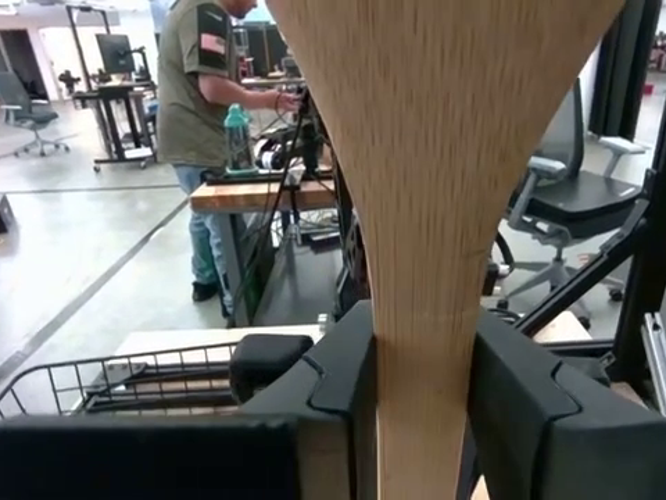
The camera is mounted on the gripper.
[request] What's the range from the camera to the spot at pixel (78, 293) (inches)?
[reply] Estimated at 107.6 in.
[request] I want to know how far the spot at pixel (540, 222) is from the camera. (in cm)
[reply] About 209.7 cm.
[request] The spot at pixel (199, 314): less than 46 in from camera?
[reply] No.
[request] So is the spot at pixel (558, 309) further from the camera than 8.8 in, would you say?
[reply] Yes.
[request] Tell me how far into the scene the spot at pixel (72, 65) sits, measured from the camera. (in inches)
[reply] I'd estimate 208.3 in.
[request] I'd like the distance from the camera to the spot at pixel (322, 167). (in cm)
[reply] 160.0 cm from the camera.
